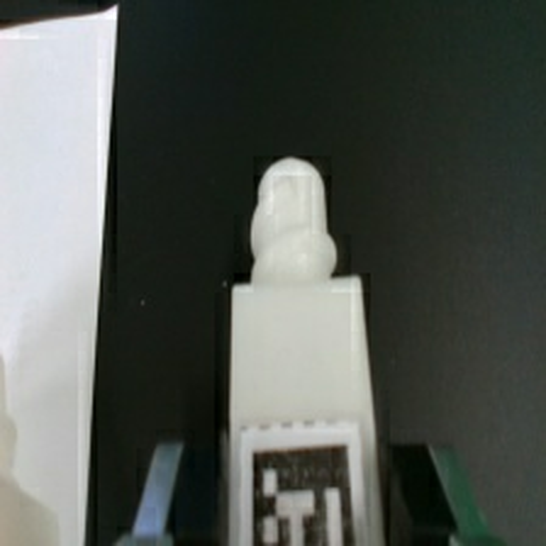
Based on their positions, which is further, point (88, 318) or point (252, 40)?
point (252, 40)

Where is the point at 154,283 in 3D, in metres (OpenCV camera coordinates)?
(-0.040, 0.003, 0.126)

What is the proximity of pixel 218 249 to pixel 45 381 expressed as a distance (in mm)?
57

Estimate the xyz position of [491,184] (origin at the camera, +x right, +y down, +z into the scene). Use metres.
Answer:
(0.073, -0.016, 0.133)

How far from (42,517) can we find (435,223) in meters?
0.125

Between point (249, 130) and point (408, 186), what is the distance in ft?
0.190

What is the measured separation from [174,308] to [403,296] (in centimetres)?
7.3

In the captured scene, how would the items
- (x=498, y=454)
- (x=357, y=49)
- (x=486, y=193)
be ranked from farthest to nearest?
(x=357, y=49)
(x=486, y=193)
(x=498, y=454)

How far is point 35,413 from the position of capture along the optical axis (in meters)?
0.115

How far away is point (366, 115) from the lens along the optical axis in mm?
143

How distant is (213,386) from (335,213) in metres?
0.052

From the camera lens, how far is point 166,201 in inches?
5.33

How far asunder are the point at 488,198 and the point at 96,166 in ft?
0.452

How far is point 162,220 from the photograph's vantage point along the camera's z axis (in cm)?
13.3

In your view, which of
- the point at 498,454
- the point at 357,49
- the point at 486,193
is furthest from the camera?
the point at 357,49

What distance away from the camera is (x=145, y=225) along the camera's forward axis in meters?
0.133

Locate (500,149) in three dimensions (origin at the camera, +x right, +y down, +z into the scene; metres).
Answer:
(0.079, -0.024, 0.137)

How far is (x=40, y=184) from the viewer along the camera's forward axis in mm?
139

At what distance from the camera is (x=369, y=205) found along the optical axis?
0.132 m

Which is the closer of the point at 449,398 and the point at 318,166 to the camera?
the point at 449,398

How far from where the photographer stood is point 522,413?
110mm

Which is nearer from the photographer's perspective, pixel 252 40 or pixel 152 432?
pixel 152 432

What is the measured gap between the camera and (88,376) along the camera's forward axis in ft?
0.386
